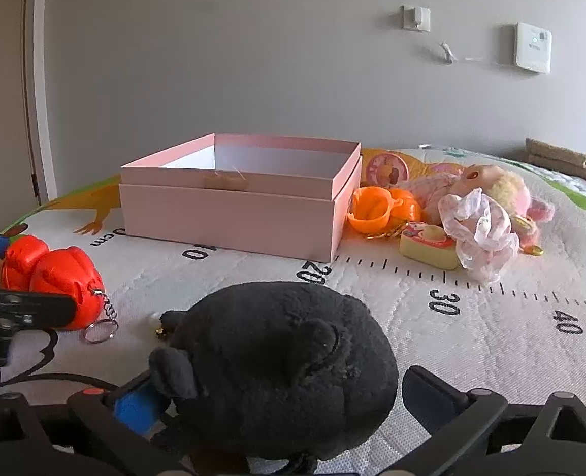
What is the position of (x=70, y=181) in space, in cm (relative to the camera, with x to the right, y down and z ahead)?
(-97.2, -27.2, 147.8)

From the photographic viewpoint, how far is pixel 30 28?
3.771 feet

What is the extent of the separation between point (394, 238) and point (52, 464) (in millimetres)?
327

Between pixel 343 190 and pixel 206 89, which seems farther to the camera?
pixel 206 89

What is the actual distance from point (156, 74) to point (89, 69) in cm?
32.1

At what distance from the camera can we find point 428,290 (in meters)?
0.270

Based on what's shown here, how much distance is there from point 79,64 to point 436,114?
1343 millimetres

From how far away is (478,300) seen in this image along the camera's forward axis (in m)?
0.258

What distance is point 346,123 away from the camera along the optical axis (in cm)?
120.6

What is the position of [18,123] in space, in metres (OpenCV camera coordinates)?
(-1.144, -0.522, 1.262)

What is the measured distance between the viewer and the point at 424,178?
41.0cm

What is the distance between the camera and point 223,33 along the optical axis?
1141mm

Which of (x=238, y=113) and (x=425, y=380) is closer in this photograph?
(x=425, y=380)

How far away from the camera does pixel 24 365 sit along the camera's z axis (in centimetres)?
17.6

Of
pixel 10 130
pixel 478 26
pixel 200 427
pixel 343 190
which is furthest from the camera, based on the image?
pixel 10 130

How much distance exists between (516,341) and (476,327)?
0.030 m

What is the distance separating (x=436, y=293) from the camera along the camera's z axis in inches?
10.48

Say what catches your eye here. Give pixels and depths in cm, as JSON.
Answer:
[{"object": "pink box", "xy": [238, 201], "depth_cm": 29.9}]
